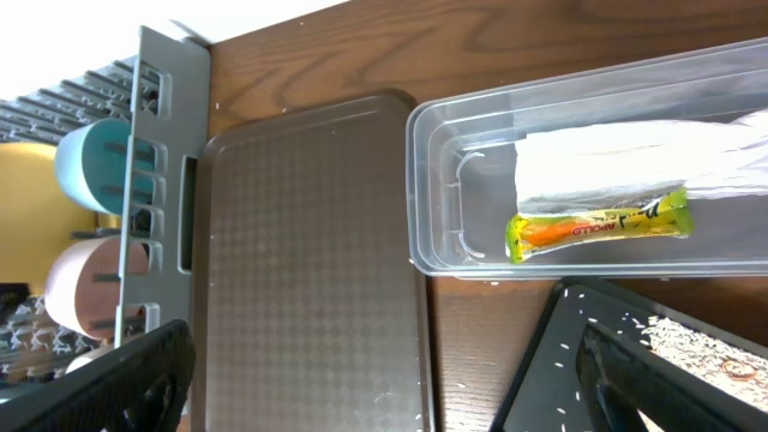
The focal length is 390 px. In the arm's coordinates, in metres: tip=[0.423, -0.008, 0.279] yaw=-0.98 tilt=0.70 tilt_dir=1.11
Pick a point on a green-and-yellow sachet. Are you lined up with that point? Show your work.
Green-and-yellow sachet: pixel (600, 225)
Going straight down, the gripper lands at: (503, 302)
Offset right in the picture ≈ 0.080 m
Offset up in the picture ≈ 0.063 m
Picture right, in the arm's axes = (cos(yaw), sin(yaw)) = (cos(-0.98), sin(-0.98)) = (0.557, -0.830)
Picture up, in the arm's axes = (-sin(yaw), cos(yaw)) = (0.830, 0.557)
Move = offset right × picture right + offset up × picture up = 0.080 × (0.557, -0.830) + 0.063 × (0.830, 0.557) = (0.097, -0.031) m
New position = tip + move = (0.423, -0.008) + (0.097, -0.031) = (0.520, -0.039) m
Length of the move = √(0.097² + (-0.031)²) = 0.102 m
Lined up (within 0.02 m)? 0.102 ≥ 0.02, so no
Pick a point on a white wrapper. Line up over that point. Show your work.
White wrapper: pixel (636, 162)
Going straight down, the gripper lands at: (503, 302)
Offset right in the picture ≈ 0.109 m
Offset up in the picture ≈ 0.111 m
Picture right, in the arm's axes = (cos(yaw), sin(yaw)) = (cos(-0.98), sin(-0.98)) = (0.557, -0.830)
Picture up, in the arm's axes = (-sin(yaw), cos(yaw)) = (0.830, 0.557)
Move = offset right × picture right + offset up × picture up = 0.109 × (0.557, -0.830) + 0.111 × (0.830, 0.557) = (0.153, -0.029) m
New position = tip + move = (0.423, -0.008) + (0.153, -0.029) = (0.576, -0.037) m
Length of the move = √(0.153² + (-0.029)²) = 0.156 m
Lined up to begin with (within 0.02 m)? 0.156 ≥ 0.02, so no
